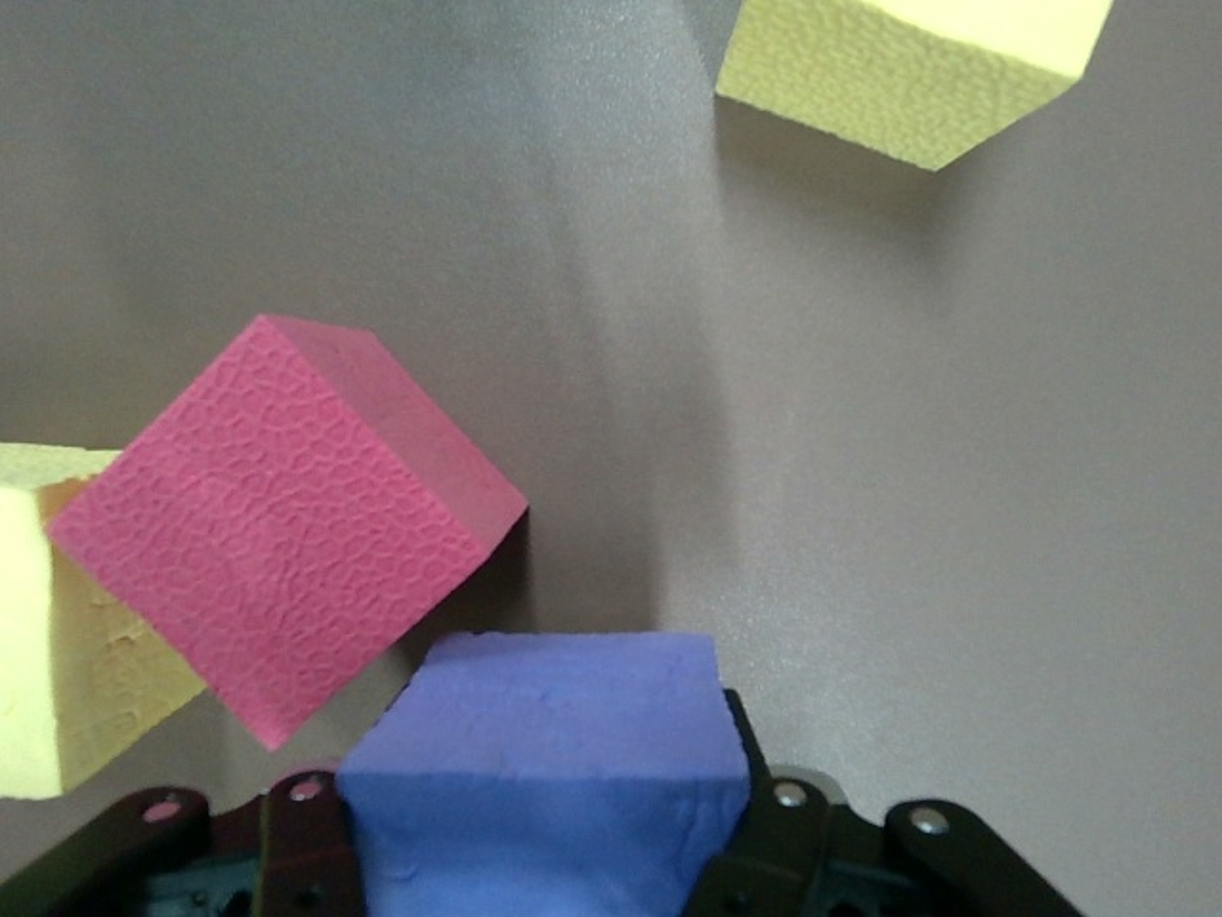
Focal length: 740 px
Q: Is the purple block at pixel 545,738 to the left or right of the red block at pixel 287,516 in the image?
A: Right
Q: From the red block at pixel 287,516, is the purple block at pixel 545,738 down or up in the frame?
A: Down
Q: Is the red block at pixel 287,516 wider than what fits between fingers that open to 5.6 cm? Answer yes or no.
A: Yes
